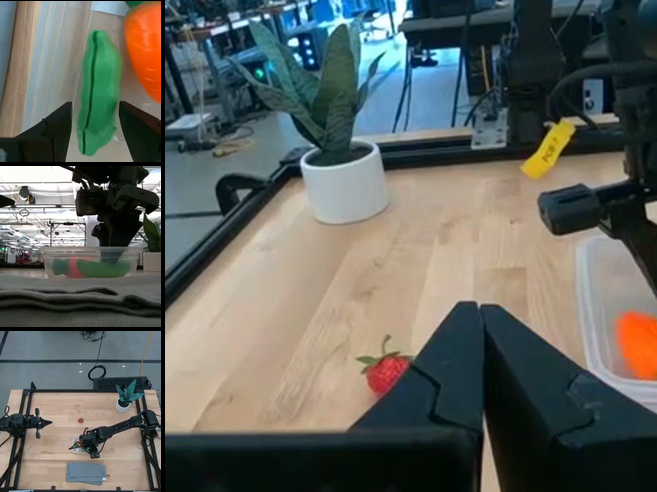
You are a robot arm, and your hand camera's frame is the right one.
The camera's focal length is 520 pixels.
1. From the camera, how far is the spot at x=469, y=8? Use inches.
43.1 inches
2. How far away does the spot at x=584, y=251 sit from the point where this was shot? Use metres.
0.388 metres
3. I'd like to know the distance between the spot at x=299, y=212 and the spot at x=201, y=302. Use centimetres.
19.6 centimetres
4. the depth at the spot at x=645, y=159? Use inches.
12.5 inches
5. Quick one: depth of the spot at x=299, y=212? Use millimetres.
676 millimetres
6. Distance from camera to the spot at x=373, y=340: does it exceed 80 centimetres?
No
